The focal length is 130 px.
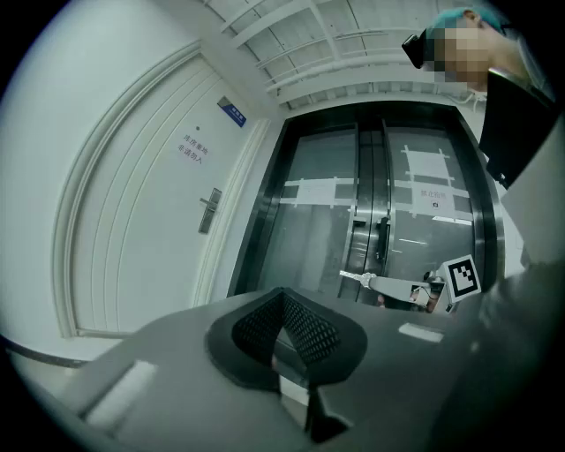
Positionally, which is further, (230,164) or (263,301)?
(230,164)

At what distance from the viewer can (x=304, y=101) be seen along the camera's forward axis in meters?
1.315

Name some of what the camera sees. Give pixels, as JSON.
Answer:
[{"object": "thin silver key", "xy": [361, 280]}]

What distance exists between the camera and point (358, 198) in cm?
84.3

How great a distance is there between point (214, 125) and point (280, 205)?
85.1 centimetres

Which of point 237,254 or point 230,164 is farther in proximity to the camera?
point 237,254

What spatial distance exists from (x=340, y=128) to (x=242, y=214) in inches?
51.04

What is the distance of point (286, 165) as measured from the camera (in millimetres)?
1317

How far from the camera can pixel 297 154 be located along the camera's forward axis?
130.7 centimetres

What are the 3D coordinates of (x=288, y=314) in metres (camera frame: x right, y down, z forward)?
(0.004, 0.072, 0.091)

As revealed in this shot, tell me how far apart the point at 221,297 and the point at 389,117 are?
2.218 m

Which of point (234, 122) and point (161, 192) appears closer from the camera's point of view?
point (161, 192)

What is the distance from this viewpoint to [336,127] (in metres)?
1.147

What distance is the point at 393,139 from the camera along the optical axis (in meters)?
0.809

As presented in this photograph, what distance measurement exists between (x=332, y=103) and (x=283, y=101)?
570 millimetres

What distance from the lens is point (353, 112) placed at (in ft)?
3.317

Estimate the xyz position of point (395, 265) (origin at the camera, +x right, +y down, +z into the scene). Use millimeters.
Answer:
(646, 246, 611)

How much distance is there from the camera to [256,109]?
102.6cm
